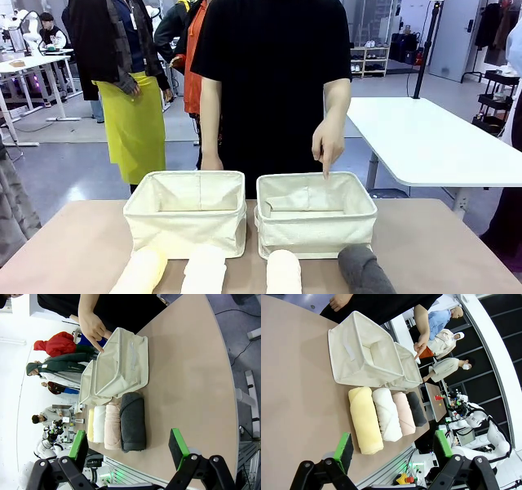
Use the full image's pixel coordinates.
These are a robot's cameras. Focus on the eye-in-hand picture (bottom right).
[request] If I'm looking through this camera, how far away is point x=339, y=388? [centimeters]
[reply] 46.0 centimeters
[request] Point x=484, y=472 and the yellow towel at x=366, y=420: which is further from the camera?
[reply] the yellow towel at x=366, y=420
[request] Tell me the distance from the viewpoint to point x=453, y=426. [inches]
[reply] 85.2 inches
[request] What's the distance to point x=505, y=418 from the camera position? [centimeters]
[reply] 343.0 centimeters
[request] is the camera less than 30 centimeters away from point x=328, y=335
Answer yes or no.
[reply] no
